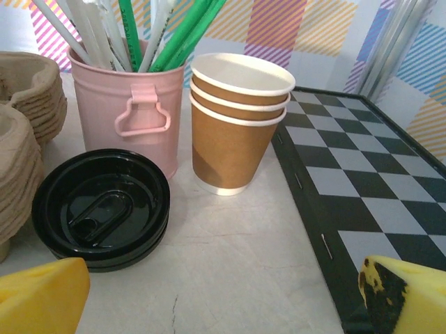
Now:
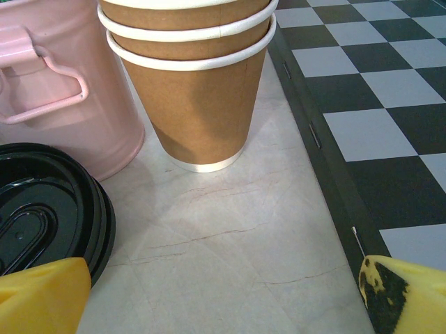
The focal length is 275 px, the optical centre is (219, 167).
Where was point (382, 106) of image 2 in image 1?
[340, 168]
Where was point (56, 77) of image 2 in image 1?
[155, 114]
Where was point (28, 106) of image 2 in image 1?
[132, 127]
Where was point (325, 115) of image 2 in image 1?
[307, 167]
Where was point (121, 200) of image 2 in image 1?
hidden
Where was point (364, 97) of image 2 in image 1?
[330, 161]
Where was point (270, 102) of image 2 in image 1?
[266, 158]
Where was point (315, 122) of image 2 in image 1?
[299, 172]
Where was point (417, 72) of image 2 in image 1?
[362, 152]
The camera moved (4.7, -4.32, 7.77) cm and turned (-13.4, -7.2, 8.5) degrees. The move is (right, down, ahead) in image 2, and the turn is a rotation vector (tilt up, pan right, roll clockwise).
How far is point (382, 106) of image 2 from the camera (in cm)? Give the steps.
Match in image 1: (340, 168)
Lens distortion: small
Without the rotation = (340, 168) rotated by (13.4, 7.2, -8.5) degrees = (383, 78)
Disparity in y = 78 - 106 = -28 px
Pixels from centre = 78 - 167 = -89 px
Depth = (focal length * move down - pixels from centre * move ahead) / disparity = (275 * (-4.32) - (-89) * 7.77) / (-28) = (-1188 - (-691.53)) / (-28) = -496.47 / (-28) = 17.7 cm
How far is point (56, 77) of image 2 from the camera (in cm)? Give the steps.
Match in image 1: (155, 114)
Lens distortion: small
Without the rotation = (155, 114) rotated by (13.4, 7.2, -8.5) degrees = (175, 53)
Disparity in x = 175 - 56 = 119 px
Pixels from centre = 175 - 219 = -44 px
Depth = (focal length * move right - pixels from centre * move ahead) / disparity = (275 * 4.7 - (-44) * 7.77) / 119 = (1292.5 - (-341.88)) / 119 = 1634.38 / 119 = 13.7 cm
